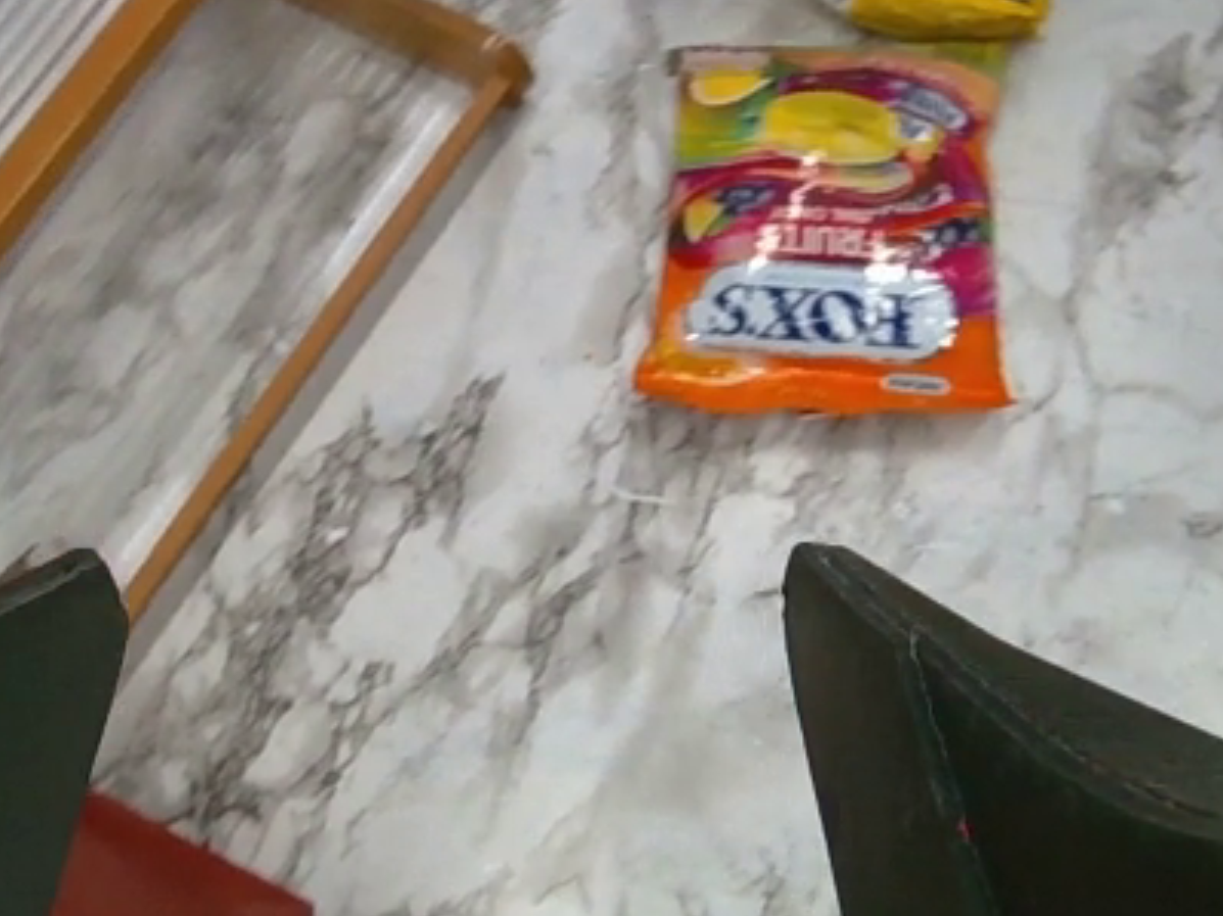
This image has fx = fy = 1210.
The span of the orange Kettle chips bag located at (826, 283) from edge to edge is 119 mm.
